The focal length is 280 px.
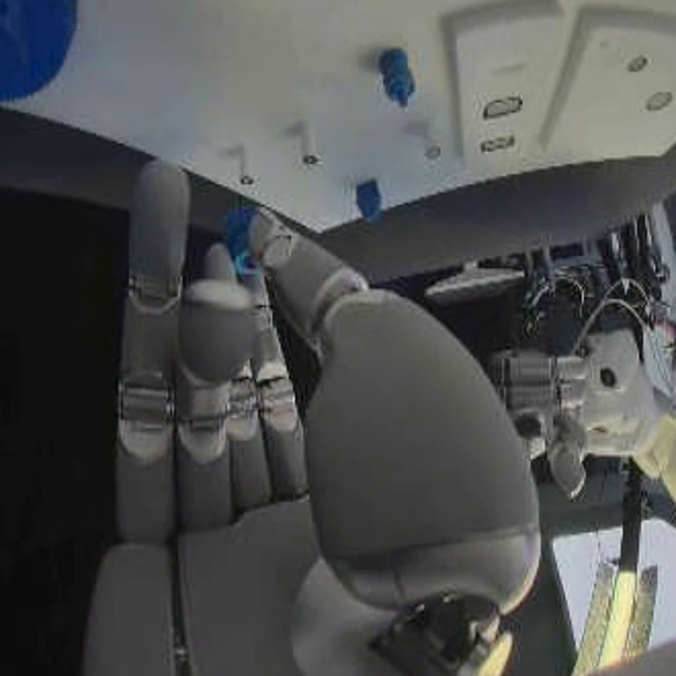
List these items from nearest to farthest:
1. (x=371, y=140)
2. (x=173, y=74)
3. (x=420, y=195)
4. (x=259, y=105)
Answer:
(x=173, y=74) < (x=259, y=105) < (x=371, y=140) < (x=420, y=195)

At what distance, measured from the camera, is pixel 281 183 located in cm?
19.3

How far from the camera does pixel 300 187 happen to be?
0.665 ft

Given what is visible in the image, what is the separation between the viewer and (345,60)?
0.325 ft

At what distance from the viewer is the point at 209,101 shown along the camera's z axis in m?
0.105

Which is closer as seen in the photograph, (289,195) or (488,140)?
(488,140)

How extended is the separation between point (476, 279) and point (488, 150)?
1469 mm

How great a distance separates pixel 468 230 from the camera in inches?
13.98

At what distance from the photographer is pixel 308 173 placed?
187 mm

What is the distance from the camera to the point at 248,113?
12.0cm

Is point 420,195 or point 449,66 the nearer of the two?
point 449,66

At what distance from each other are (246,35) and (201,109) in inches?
1.73

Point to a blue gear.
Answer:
(3, 13)

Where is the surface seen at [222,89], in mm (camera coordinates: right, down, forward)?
(-52, -92, 100)

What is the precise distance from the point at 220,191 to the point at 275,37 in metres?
0.126

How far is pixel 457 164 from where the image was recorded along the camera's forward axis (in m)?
0.193

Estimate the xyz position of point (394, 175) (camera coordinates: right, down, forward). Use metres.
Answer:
(0.046, -0.105, 0.206)

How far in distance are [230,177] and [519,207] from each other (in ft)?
1.045
